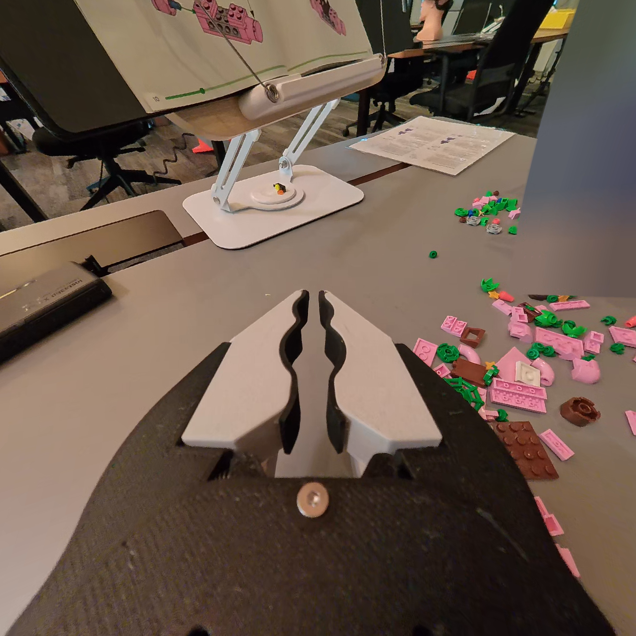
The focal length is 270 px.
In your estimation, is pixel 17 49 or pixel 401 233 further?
pixel 401 233

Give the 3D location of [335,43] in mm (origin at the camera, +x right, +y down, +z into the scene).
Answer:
(16, -250, 243)

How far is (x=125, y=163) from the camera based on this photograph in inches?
94.55

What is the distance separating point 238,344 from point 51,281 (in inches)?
10.49

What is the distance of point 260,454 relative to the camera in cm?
6.8

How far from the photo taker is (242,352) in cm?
9.1

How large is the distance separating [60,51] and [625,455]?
37.3 cm

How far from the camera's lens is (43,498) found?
0.153 m

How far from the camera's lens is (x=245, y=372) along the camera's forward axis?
83mm

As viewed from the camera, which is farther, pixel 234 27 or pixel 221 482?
pixel 234 27

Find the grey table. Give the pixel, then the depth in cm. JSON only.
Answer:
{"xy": [361, 268], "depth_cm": 28.3}

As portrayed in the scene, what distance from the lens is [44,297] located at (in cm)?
22.9

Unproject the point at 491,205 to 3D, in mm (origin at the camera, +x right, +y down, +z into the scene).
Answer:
(232, -151, 357)

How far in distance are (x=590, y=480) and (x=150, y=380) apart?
29.2 cm

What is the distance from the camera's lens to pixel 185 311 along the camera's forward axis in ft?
0.810

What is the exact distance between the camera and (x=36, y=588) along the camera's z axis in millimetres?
129

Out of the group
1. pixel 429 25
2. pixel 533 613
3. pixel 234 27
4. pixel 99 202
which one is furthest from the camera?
pixel 429 25

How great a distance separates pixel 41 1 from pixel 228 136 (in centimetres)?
9.6

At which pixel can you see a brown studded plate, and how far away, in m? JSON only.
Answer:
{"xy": [523, 450], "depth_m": 0.161}

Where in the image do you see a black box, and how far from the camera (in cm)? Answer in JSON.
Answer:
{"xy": [44, 302], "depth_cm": 22.5}
